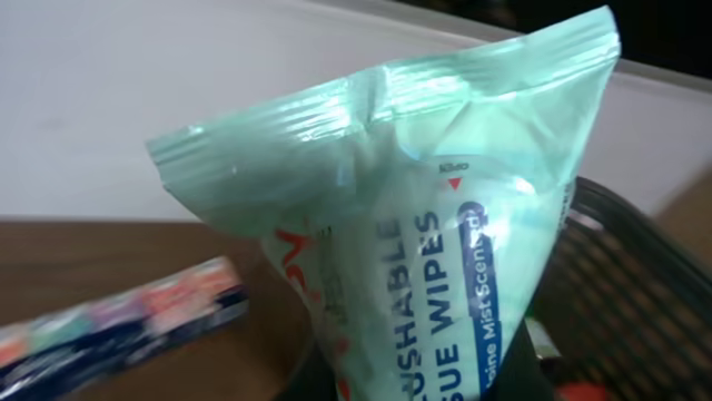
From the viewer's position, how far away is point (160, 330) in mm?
406

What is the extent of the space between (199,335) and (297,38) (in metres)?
0.394

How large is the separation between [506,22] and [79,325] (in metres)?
0.642

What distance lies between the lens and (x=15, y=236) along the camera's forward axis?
19.38 inches

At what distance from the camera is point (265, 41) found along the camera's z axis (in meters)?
0.436

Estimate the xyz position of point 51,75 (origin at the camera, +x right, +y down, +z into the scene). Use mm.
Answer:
(-352, -144, 410)

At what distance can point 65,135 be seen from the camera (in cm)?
45.9

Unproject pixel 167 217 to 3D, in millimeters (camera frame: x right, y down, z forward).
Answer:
(-311, 28, 586)

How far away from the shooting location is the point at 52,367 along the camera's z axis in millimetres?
351

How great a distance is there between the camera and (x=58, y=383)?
1.182 feet

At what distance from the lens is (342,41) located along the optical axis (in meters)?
0.452

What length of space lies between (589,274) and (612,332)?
72 mm

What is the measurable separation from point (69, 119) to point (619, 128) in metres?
0.825

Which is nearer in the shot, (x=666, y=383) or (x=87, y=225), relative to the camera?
(x=666, y=383)

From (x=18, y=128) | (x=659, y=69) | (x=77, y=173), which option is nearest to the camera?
(x=18, y=128)

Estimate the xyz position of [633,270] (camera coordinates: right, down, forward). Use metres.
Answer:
(0.322, 0.081, 0.418)

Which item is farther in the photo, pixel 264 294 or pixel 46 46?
pixel 264 294

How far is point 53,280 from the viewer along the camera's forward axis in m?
0.463

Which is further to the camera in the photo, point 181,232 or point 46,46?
point 181,232

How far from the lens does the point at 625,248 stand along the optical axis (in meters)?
0.424

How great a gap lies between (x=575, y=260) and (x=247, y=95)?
0.485 meters

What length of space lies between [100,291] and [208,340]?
0.158 meters

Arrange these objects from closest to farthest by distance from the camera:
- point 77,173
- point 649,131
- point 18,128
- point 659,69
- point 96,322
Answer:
point 96,322 → point 18,128 → point 77,173 → point 659,69 → point 649,131
